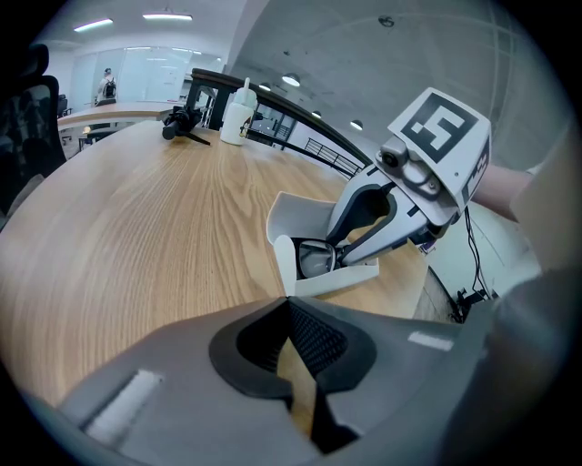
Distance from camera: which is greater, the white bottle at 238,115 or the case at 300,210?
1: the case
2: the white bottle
2
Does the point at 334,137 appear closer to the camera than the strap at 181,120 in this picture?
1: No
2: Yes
1
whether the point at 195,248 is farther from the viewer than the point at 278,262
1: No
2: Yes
1
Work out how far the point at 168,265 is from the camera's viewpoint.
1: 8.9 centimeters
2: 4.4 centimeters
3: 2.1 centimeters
1
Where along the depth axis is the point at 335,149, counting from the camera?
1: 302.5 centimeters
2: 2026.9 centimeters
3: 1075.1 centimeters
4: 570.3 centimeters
4
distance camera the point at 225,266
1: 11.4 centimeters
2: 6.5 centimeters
1
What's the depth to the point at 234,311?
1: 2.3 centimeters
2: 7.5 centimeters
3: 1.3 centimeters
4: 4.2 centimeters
2
